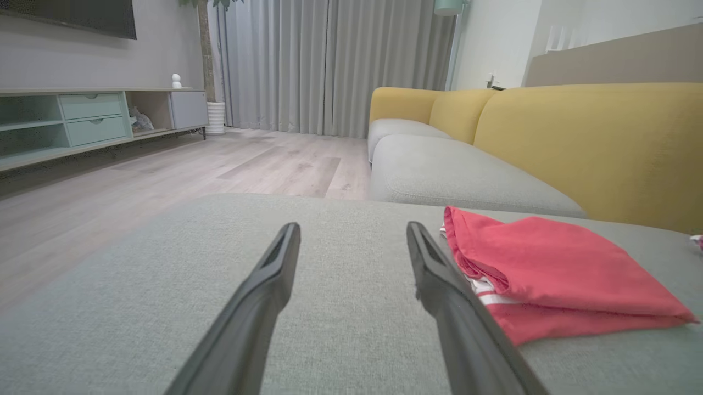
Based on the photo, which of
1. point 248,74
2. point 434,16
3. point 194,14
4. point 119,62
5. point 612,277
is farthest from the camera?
point 248,74

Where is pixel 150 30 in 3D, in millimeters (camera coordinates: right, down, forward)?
(-1814, -1607, 2319)

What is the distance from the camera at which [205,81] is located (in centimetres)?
302.8

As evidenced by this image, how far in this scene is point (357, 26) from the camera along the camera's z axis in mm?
3293

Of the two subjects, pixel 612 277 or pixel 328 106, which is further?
pixel 328 106

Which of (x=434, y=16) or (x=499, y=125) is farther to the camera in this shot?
(x=434, y=16)

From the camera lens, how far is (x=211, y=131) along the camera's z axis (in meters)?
3.085

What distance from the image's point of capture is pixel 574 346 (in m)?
0.216

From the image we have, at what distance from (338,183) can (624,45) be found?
1501mm

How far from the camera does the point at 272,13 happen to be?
3303 mm

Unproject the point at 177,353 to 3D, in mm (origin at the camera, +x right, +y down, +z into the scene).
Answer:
(-131, 109, 196)

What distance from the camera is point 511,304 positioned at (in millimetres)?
228

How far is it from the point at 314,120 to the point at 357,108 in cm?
61.2

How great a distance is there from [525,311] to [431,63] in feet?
12.572

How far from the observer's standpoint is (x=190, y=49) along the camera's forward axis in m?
2.880

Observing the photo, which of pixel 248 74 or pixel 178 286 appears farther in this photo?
pixel 248 74

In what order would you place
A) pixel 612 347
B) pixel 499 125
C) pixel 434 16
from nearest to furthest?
1. pixel 612 347
2. pixel 499 125
3. pixel 434 16

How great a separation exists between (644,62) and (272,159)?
7.151 ft

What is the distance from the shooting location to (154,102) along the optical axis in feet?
7.326

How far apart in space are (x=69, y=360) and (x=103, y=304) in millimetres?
58

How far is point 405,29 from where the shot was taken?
3.275m

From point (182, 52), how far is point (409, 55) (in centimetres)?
262.4

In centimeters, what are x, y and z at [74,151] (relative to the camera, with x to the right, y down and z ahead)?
(-159.5, -32.9, 146.9)
